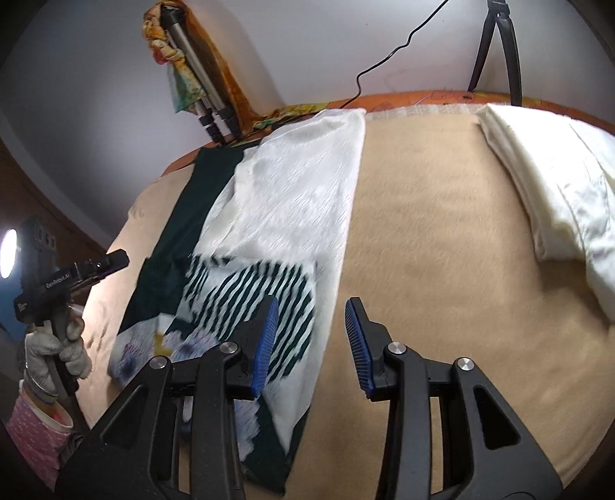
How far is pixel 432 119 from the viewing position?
231 millimetres

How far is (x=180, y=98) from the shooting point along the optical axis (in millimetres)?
319

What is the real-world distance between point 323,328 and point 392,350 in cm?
6.4

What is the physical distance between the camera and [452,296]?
0.126 meters

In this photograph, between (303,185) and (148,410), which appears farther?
(303,185)

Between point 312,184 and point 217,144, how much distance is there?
33.6 centimetres

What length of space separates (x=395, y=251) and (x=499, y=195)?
107mm

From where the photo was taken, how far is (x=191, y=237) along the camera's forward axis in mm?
265

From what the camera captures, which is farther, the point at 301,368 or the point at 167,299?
the point at 167,299

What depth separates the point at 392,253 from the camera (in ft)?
0.521

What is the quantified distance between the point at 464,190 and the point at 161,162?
2.396 feet

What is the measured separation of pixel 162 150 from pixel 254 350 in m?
0.678

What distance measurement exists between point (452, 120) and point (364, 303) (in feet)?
0.799

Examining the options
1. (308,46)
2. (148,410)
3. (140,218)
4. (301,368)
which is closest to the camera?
(148,410)

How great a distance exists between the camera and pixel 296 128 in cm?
24.2

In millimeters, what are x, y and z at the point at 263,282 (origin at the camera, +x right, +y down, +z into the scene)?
(-32, 25, 171)

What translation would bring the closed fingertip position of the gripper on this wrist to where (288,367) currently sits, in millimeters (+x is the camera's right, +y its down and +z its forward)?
(-12, 35, 1)

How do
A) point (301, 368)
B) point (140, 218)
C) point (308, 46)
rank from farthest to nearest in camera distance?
point (140, 218), point (308, 46), point (301, 368)

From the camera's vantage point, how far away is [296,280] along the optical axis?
0.160 meters

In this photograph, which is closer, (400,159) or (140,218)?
(400,159)

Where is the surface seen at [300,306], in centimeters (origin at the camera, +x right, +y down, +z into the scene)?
(-0.4, 3.7, 15.0)

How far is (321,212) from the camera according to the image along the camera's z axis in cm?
18.0

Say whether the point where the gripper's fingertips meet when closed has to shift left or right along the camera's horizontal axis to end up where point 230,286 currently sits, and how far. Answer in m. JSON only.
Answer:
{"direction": "left", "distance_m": 0.062}

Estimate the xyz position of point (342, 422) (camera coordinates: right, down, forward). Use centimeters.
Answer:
(2.1, 10.4, 11.4)

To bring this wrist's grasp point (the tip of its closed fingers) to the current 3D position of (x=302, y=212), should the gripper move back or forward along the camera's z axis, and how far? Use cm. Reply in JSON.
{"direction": "forward", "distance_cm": 5.7}

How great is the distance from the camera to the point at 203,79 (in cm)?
30.5

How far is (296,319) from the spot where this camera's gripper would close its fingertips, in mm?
20
